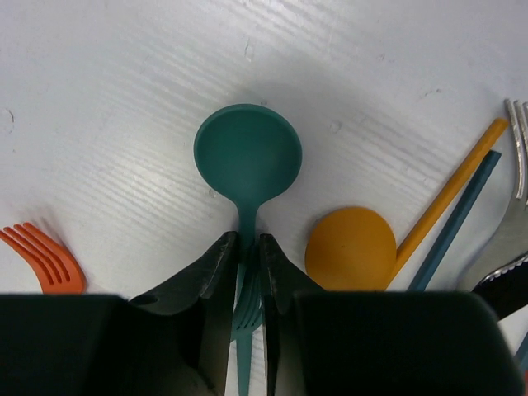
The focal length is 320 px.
If this photo were mirrored horizontally, would the orange fork near (59, 274) appear to the right or left of the metal fork near (501, 255)?
Answer: right
Picture a shutter sliding up over the image from the bottom. Which gets covered first: the metal fork near (501, 255) or the teal spoon near (248, 153)?
Answer: the metal fork
If this image were shown on a transparent display and viewed from its back, is the metal fork near (501, 255) to the right or left of the orange fork near (59, 274)?
Answer: left
